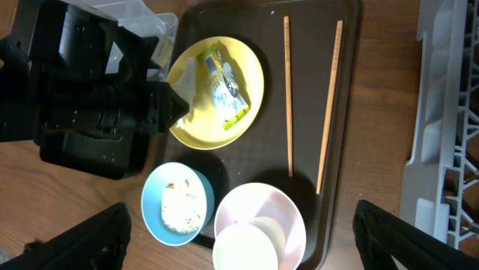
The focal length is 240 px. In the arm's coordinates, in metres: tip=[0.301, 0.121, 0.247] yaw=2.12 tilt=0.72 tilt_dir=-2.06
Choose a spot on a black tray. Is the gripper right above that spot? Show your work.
Black tray: at (250, 160)
Spot straight below the gripper: (315, 190)
Gap right in the picture ≈ -0.091 m
Gap up in the picture ≈ 0.041 m
Picture right, in the arm's axes = (cos(yaw), sin(yaw)) = (cos(2.12), sin(2.12)) = (-0.522, 0.853)
Picture up, in the arm's axes = (-sin(yaw), cos(yaw)) = (-0.853, -0.522)
Move = gap right × picture right + gap up × picture up = -0.091 × (-0.522, 0.853) + 0.041 × (-0.853, -0.522) = (0.013, -0.099) m
New position = tip + move = (0.301, 0.121) + (0.013, -0.099) = (0.314, 0.022) m
Length of the move = √(0.013² + (-0.099)²) = 0.100 m
Lined up (within 0.02 m)? 0.100 ≥ 0.02, so no
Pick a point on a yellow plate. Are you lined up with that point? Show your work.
Yellow plate: at (203, 135)
Spot straight below the gripper: (315, 190)
Gap right in the picture ≈ -0.172 m
Gap up in the picture ≈ 0.084 m
Picture right, in the arm's axes = (cos(yaw), sin(yaw)) = (cos(2.12), sin(2.12)) = (-0.522, 0.853)
Picture up, in the arm's axes = (-sin(yaw), cos(yaw)) = (-0.853, -0.522)
Move = gap right × picture right + gap up × picture up = -0.172 × (-0.522, 0.853) + 0.084 × (-0.853, -0.522) = (0.018, -0.191) m
New position = tip + move = (0.301, 0.121) + (0.018, -0.191) = (0.319, -0.070) m
Length of the move = √(0.018² + (-0.191)²) = 0.192 m
Lined up (within 0.02 m)? 0.192 ≥ 0.02, so no
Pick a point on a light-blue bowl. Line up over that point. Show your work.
Light-blue bowl: at (172, 172)
Spot straight below the gripper: (315, 190)
Gap right in the picture ≈ -0.220 m
Gap up in the picture ≈ 0.024 m
Picture right, in the arm's axes = (cos(yaw), sin(yaw)) = (cos(2.12), sin(2.12)) = (-0.522, 0.853)
Picture up, in the arm's axes = (-sin(yaw), cos(yaw)) = (-0.853, -0.522)
Move = gap right × picture right + gap up × picture up = -0.220 × (-0.522, 0.853) + 0.024 × (-0.853, -0.522) = (0.094, -0.200) m
New position = tip + move = (0.301, 0.121) + (0.094, -0.200) = (0.395, -0.079) m
Length of the move = √(0.094² + (-0.200)²) = 0.221 m
Already lined up (within 0.02 m)? 0.221 ≥ 0.02, so no
